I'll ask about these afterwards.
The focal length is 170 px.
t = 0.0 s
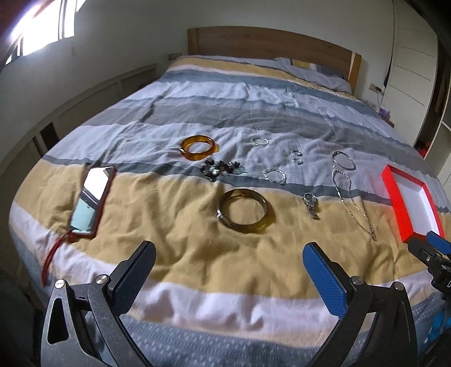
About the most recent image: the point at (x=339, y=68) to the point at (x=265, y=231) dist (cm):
198.4
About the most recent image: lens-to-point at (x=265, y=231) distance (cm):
21.9
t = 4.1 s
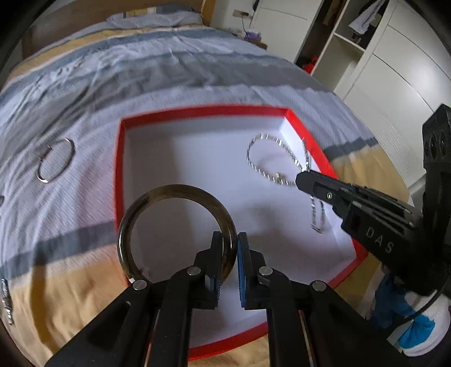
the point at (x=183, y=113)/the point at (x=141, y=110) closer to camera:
point at (x=183, y=113)
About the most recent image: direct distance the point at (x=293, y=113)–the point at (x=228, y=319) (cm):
23.3
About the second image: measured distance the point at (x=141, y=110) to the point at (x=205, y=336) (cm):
26.3
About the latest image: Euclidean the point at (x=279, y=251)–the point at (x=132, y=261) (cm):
12.4
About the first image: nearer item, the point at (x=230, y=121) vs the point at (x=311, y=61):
point at (x=230, y=121)
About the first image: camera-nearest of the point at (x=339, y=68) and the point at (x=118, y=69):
point at (x=118, y=69)
